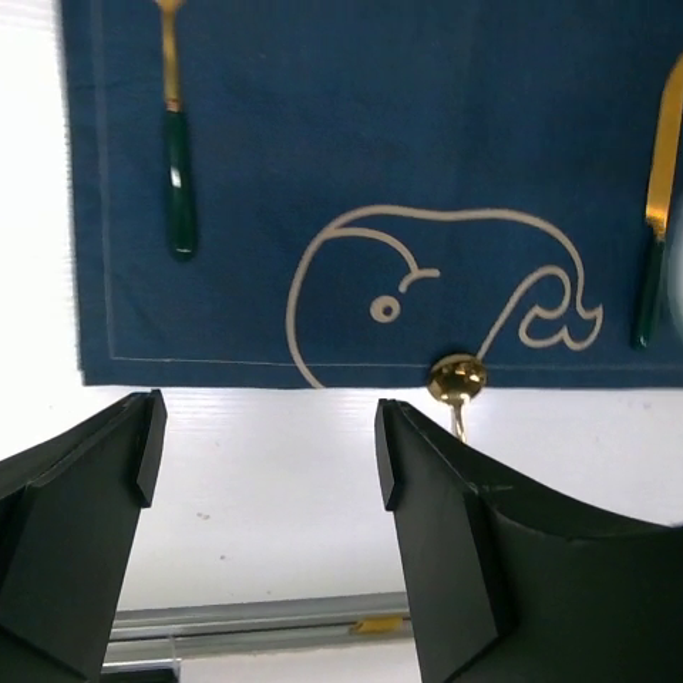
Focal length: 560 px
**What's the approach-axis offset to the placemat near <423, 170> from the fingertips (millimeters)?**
223

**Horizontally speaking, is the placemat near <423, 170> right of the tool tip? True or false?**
True

